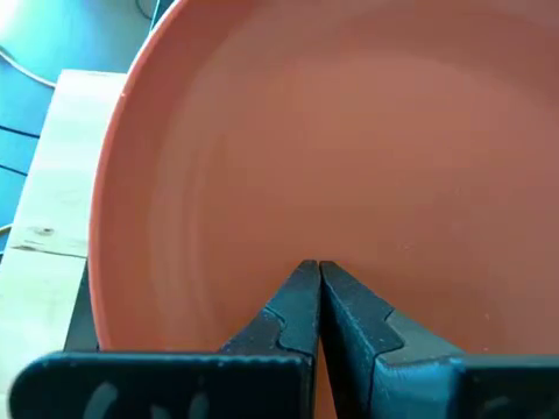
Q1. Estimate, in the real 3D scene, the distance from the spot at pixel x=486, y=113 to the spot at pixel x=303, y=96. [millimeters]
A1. Approximately 58 millimeters.

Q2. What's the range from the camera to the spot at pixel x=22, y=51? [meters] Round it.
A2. I'd estimate 1.45 meters.

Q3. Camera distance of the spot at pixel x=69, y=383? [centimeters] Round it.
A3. Around 3 centimeters.

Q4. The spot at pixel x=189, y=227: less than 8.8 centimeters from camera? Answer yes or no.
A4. No

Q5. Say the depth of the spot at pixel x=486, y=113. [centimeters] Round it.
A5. Depth: 12 centimeters.

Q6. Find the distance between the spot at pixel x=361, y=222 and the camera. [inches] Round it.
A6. It's roughly 4 inches from the lens.

